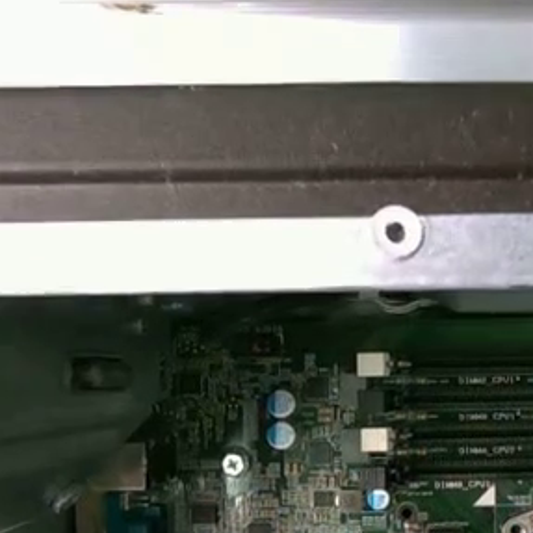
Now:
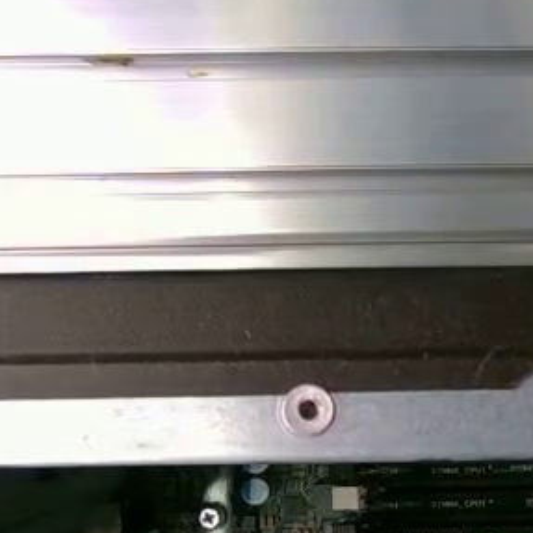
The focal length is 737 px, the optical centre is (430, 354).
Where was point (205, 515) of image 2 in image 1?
[228, 461]
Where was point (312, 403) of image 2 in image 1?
[400, 226]
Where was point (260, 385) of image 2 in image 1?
[346, 206]
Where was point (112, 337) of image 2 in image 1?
[190, 152]
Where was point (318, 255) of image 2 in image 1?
hidden
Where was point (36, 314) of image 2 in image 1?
[109, 129]
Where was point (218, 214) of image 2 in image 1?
hidden
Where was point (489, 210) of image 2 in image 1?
hidden
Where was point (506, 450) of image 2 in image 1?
out of view
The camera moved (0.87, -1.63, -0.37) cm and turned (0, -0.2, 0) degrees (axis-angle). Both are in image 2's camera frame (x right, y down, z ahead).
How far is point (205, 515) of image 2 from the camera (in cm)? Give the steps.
In image 1: (228, 461)
Lens distortion: small
Without the rotation = (228, 461) rotated by (0, 0.2, 0) degrees = (231, 461)
Shift in y = 461 − 515 = -54 px
Pixels from centre = 461 − 354 = 107 px
Depth = (focal length × move down − pixels from centre × move ahead) ÷ shift = (737 × (-1.63) − 107 × (-0.37)) ÷ (-54) = (-1201.31 − (-39.59)) ÷ (-54) = -1161.72 ÷ (-54) = 21.5 cm
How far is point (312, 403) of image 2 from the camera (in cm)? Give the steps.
In image 1: (400, 226)
Lens distortion: small
Without the rotation = (400, 226) rotated by (0, 0.2, 0) degrees = (403, 226)
Shift in y = 226 − 403 = -177 px
Pixels from centre = 226 − 354 = -128 px
Depth = (focal length × move down − pixels from centre × move ahead) ÷ shift = (737 × (-1.63) − (-128) × (-0.37)) ÷ (-177) = (-1201.31 − 47.36) ÷ (-177) = -1248.67 ÷ (-177) = 7.1 cm
